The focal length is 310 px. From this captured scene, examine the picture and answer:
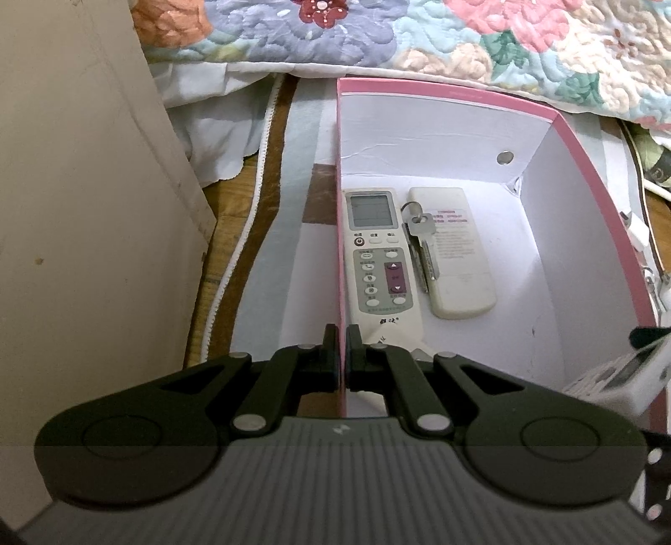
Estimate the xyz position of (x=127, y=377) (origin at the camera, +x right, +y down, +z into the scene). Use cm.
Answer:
(-12.1, 6.7, 14.2)

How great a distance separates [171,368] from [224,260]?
0.103m

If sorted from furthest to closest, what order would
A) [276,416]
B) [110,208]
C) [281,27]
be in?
[281,27], [110,208], [276,416]

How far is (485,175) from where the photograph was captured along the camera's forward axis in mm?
289

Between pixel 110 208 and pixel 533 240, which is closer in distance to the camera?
pixel 110 208

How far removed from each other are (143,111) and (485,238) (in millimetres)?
286

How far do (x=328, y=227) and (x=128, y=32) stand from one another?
21.5 centimetres

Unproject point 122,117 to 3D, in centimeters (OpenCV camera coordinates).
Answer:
(-11.3, -7.5, 12.3)

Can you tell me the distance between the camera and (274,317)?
0.234 m

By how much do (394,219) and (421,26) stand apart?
0.590 feet

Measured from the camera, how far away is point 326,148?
11.57 inches

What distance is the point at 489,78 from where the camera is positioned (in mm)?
246

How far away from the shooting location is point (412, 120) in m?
0.238

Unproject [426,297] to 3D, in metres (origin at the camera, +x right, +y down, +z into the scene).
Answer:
(0.069, 0.028, 0.238)

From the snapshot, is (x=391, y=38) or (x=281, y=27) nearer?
(x=281, y=27)

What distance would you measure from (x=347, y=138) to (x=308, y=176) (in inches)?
2.20

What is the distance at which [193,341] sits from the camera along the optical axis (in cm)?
22.5

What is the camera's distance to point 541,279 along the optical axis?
0.250 meters

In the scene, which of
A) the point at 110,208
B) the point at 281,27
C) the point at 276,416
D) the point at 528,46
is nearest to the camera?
the point at 276,416

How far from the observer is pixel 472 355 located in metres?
0.219

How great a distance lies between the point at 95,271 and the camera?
0.118m

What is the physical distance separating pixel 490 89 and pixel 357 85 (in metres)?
0.156

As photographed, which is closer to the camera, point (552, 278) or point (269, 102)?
point (552, 278)
